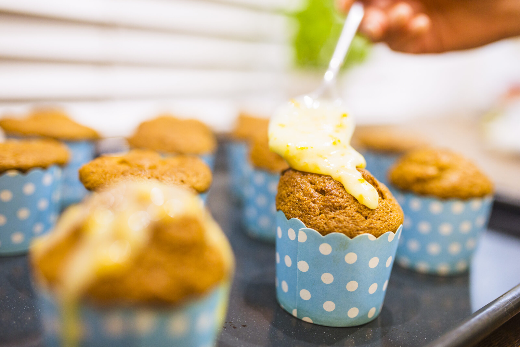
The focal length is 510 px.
Judging from the image, the golden brown muffin top at 134,248 is about 6.9 centimeters long.
The breadth of the muffin at 329,219 is about 6.2 centimeters.
The paper baking cup at 331,273 has a width of 5.6 centimeters.
